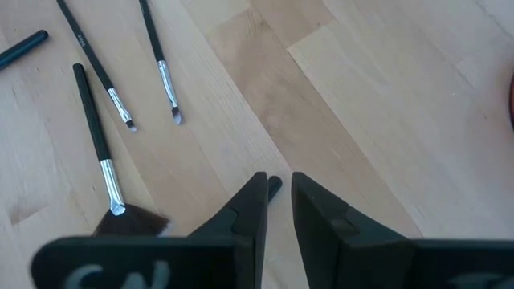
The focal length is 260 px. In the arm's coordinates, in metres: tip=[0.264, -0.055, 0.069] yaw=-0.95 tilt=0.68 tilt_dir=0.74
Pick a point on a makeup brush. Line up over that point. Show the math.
Makeup brush: at (275, 186)
Where the gripper would land: (283, 203)
Error right in the image ~ -0.005 m
Error up in the image ~ 0.011 m
Image right, in the arm's axes = (cos(yaw), sin(yaw)) = (cos(-0.95), sin(-0.95)) = (0.582, -0.813)
Image up, in the arm's axes = (-sin(yaw), cos(yaw)) = (0.813, 0.582)
Move = error right * image right + error up * image up = -0.005 * (0.582, -0.813) + 0.011 * (0.813, 0.582) = (0.006, 0.010) m
Goal = tip + move = (0.264, -0.055) + (0.006, 0.010) = (0.270, -0.045) m
Distance to move = sqrt(0.006**2 + 0.010**2) = 0.012 m
Already lined up (within 0.02 m)? 0.012 < 0.02, so yes
